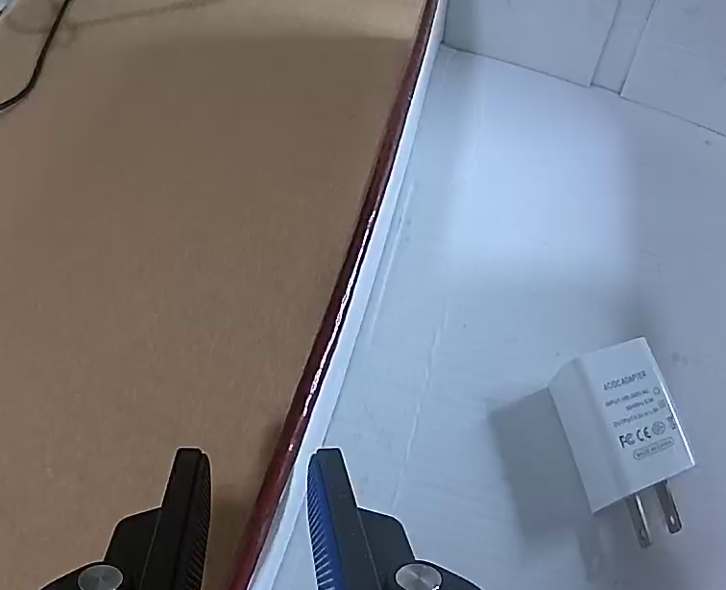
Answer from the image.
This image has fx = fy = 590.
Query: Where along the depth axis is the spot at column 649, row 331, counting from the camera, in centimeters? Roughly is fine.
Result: 21
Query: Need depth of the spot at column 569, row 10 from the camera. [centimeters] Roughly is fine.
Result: 25
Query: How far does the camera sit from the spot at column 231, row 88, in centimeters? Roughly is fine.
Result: 26
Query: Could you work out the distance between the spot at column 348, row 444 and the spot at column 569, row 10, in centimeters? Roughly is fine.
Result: 22
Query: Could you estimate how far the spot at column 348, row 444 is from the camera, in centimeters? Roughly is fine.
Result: 18
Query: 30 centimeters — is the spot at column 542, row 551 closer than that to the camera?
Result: yes
